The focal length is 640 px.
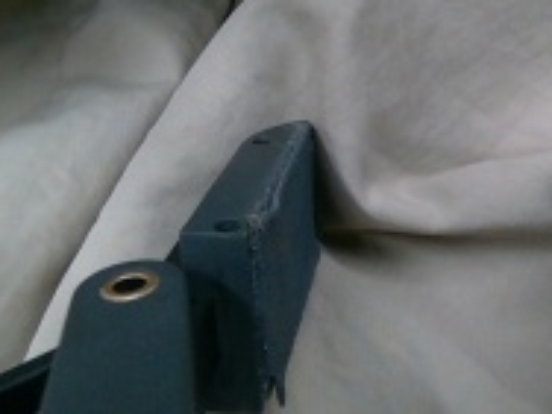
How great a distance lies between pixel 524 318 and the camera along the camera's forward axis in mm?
91

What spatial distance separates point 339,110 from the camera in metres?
0.102

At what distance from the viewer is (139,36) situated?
11.7cm

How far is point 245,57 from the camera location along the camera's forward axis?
10.3 cm

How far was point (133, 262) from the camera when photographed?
0.071 metres

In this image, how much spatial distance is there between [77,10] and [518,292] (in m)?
0.096

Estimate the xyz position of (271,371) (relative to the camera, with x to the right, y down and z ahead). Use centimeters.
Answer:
(0.0, 1.9, 7.6)

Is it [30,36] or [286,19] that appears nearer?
[286,19]

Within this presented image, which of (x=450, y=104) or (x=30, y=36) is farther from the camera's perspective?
(x=30, y=36)

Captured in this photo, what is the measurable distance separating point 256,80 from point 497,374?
58 millimetres

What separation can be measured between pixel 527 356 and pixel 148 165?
2.47 inches

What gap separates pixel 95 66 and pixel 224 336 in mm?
62

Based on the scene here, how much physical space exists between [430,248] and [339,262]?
1.4cm

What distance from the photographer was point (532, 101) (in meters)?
0.105

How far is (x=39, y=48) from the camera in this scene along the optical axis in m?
0.124

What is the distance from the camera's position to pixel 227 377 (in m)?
0.075

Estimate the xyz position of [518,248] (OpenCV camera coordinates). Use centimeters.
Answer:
(3.8, 0.7, 9.6)

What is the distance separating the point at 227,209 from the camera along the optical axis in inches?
2.90

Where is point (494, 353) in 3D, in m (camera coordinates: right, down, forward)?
(0.031, 0.021, 0.089)

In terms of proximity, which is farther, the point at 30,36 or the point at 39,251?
the point at 30,36
